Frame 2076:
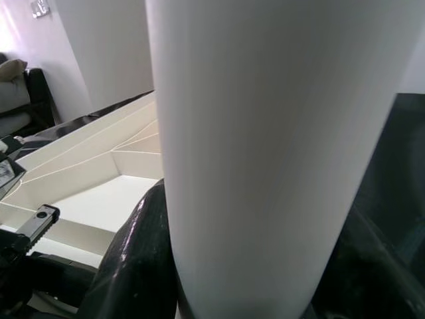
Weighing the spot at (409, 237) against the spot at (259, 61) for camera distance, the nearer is the spot at (259, 61).
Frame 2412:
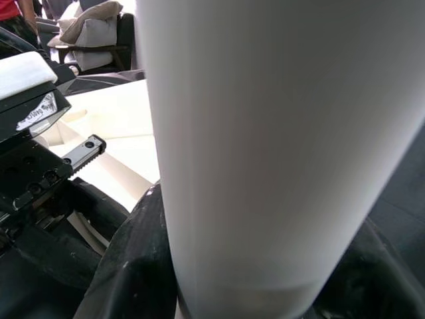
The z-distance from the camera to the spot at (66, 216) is 17.4 centimeters.
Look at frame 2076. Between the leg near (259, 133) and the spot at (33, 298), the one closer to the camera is the leg near (259, 133).
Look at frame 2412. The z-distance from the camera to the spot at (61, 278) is 13.4 centimeters.
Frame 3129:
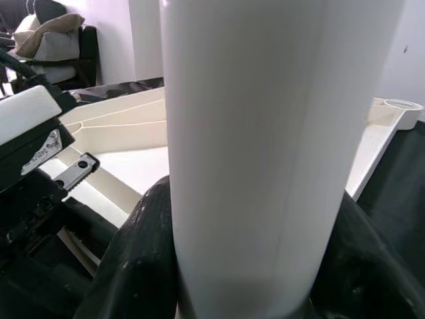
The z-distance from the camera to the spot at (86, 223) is 16.7 centimeters.
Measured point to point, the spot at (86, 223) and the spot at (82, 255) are 2.6 centimeters apart.
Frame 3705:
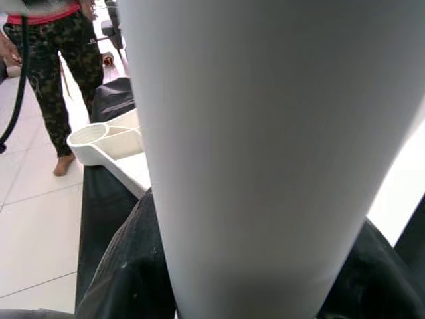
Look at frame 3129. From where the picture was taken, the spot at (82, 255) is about 17.6 centimeters away.
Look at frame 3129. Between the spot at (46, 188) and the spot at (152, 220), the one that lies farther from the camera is the spot at (46, 188).
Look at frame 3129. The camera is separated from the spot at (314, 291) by 6.2 centimeters.
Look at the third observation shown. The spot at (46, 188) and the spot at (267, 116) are 13.7 centimeters apart.
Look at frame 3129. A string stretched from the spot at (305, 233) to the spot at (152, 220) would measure 3.3 centimeters.
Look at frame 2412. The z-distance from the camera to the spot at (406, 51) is 3.7 centimeters.
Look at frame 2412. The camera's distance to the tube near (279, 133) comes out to 4.5 centimeters.
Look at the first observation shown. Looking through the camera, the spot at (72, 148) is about 39.8 centimeters away.
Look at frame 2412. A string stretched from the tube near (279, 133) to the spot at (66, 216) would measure 17.2 centimeters.
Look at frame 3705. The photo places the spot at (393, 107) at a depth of 4.2 centimeters.
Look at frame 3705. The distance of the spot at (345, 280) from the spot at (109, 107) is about 49.0 centimeters.
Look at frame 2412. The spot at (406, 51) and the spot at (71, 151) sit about 17.7 centimeters from each other.
